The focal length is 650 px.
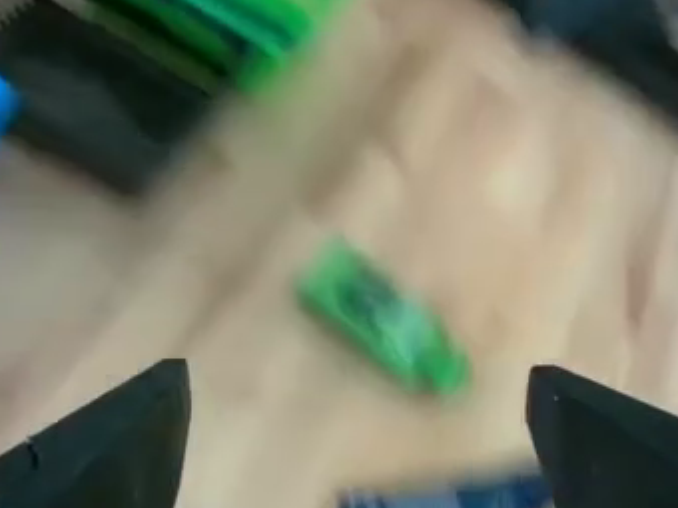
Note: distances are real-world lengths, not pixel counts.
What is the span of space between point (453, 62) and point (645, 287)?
208 mm

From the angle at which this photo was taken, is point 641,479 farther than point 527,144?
No

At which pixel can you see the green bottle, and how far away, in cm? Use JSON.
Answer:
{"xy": [379, 317], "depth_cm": 32.8}

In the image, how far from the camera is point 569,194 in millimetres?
462

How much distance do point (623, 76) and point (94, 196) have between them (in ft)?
1.413

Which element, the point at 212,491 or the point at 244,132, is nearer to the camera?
the point at 212,491

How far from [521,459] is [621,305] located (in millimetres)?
139

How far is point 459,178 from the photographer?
43.1 centimetres

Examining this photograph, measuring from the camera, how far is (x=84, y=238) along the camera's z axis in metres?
0.320

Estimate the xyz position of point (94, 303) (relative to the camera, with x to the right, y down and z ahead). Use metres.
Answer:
(-0.119, 0.024, 0.306)

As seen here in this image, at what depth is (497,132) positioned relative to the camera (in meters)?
0.465

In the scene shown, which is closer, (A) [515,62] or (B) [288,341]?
(B) [288,341]

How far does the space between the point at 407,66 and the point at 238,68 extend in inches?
5.74

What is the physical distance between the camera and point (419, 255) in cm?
38.9

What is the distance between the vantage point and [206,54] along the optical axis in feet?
1.210

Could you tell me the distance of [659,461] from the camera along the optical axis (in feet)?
0.247

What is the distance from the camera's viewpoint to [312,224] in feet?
1.223

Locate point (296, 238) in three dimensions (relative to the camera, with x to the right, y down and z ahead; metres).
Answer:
(-0.025, -0.009, 0.365)
